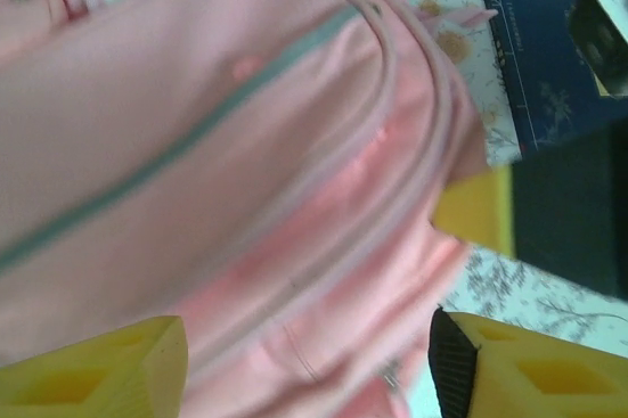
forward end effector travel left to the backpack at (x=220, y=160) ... 10.2cm.
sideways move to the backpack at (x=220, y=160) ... 3.7cm left.
